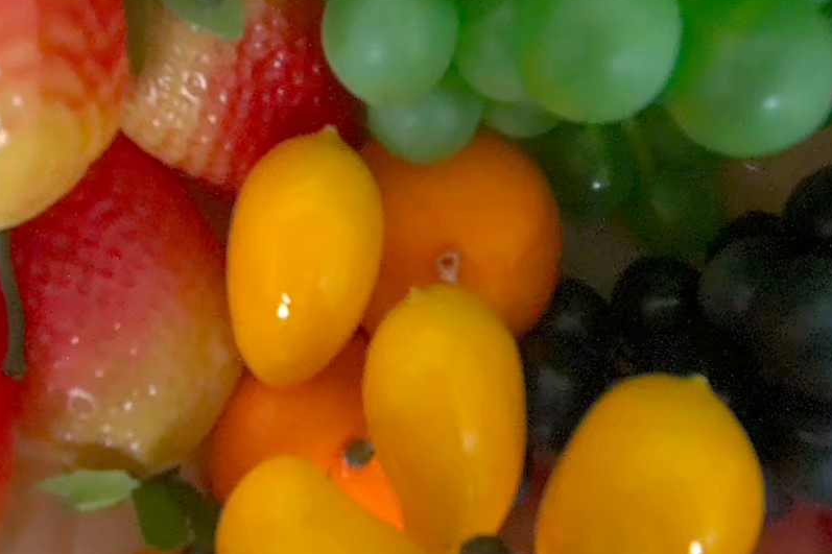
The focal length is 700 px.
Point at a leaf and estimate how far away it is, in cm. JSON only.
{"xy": [91, 490], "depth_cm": 10.9}
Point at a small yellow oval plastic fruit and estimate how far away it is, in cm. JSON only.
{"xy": [648, 526], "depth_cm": 9.4}
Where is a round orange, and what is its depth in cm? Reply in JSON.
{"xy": [467, 213], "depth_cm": 11.7}
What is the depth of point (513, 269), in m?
0.12
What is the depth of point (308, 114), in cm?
11.6
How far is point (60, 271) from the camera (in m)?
0.10
